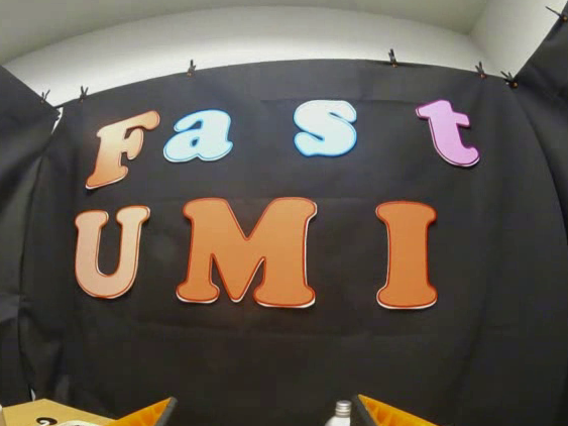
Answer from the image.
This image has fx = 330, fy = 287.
| measured depth of the spot at (66, 378) | 84.4 cm. |
| direct distance the spot at (280, 283)–the draped black cloth wall at (523, 294) | 70.3 cm. |
| camera-to-draped black cloth wall at (523, 294) distance | 74.2 cm. |
| the spot at (183, 225) depth (from camera) | 94.5 cm. |
| lens-to-spot at (483, 258) distance | 81.0 cm. |
| nearer item, the spot at (48, 342) vs the spot at (173, 108) | The spot at (48, 342). |
| d(the spot at (483, 258), the spot at (48, 342)) | 146.7 cm. |
